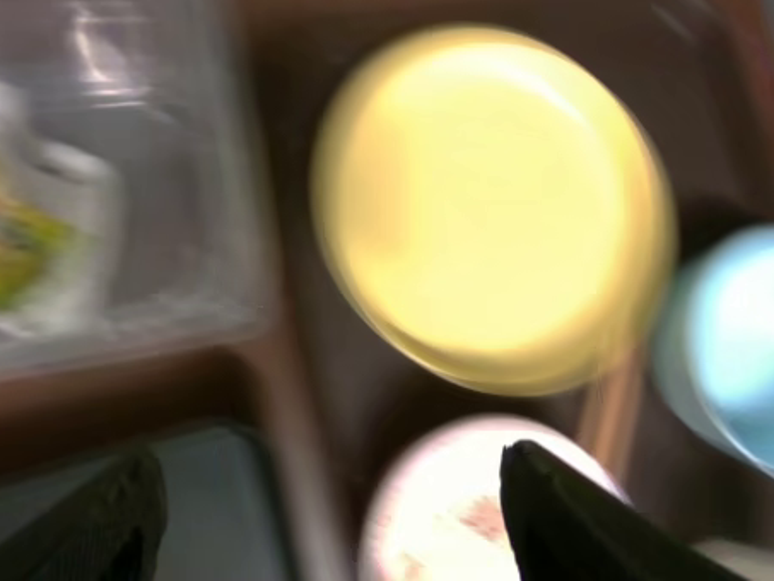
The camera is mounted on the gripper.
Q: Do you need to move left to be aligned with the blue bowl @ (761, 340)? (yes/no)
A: No.
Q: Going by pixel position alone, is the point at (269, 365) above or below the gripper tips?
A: Above.
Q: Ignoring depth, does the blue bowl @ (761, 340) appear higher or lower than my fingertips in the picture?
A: Higher.
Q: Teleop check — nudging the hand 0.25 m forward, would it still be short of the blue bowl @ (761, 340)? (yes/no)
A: No.
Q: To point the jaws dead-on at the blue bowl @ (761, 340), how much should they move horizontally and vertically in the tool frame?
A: 0.249 m to the right, 0.100 m down.
